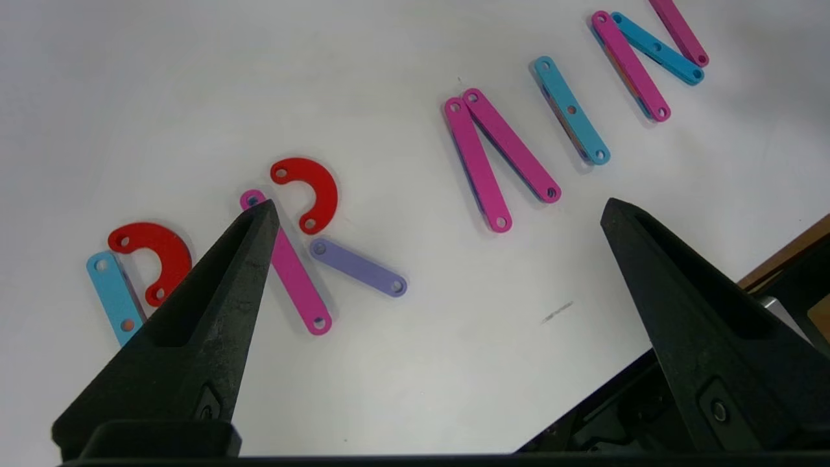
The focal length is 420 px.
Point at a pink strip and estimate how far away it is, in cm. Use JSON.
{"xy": [285, 263], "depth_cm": 33.4}
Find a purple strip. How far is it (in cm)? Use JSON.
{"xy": [358, 266], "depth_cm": 34.8}
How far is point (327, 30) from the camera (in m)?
0.388
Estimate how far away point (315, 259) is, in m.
0.350
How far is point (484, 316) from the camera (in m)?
0.360
